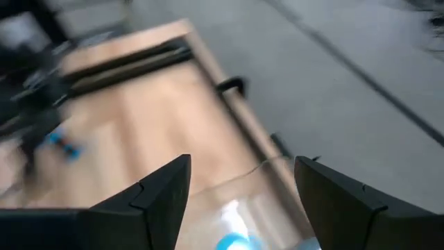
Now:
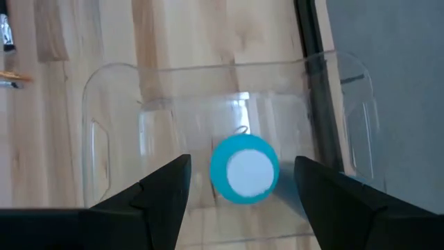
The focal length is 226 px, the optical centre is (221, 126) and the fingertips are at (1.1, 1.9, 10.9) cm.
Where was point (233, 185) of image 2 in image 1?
out of view
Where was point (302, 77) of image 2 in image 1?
[262, 178]
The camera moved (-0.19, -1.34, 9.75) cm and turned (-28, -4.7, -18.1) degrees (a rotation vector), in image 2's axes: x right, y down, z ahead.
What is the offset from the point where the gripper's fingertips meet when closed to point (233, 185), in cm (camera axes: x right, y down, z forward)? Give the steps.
Same point in image 1: out of view, so can't triangulate
Estimated depth ≈ 13.7 cm
Right of the camera = (x - centre x) × depth / focal length = (233 - 221) × 13.7 / 226 = 0.7 cm
Down from the camera = (y - centre y) × depth / focal length = (185 - 126) × 13.7 / 226 = 3.6 cm
From the fingertips = (right, down, depth) - fingertips = (0.7, 3.6, 13.7) - (1.1, 1.9, 10.9) = (-0.4, 1.7, 2.8) cm
Between the fingers? no
